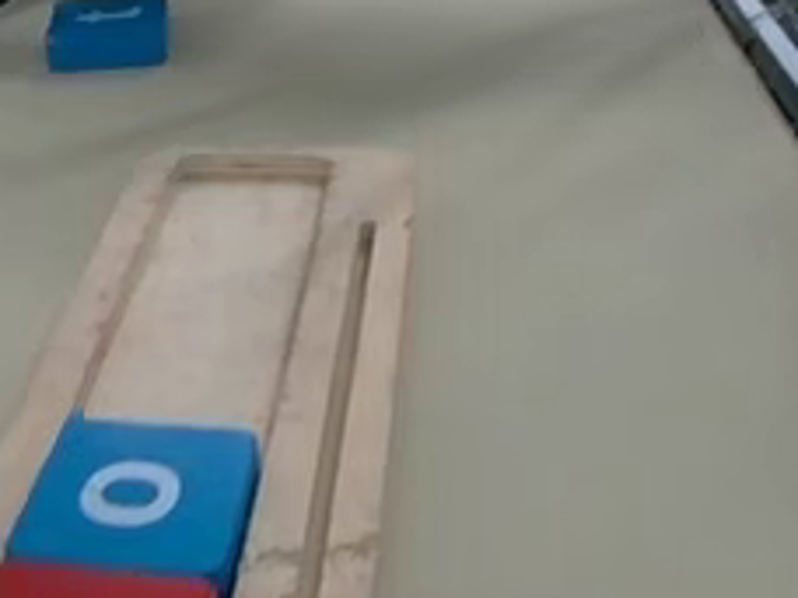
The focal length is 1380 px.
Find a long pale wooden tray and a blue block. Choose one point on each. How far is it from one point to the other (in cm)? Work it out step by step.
Long pale wooden tray: pixel (243, 292), depth: about 24.5 cm
Blue block: pixel (134, 494), depth: about 18.9 cm
Difference in the image plane: about 2.7 cm
Depth difference = 24.5 - 18.9 = 5.6 cm
Total distance = sqrt(difference in the image plane^2 + depth difference^2) = sqrt(2.7^2 + 5.6^2) = 6.2 cm
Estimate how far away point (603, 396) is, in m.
0.219
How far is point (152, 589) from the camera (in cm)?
17.4
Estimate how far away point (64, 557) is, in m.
0.179
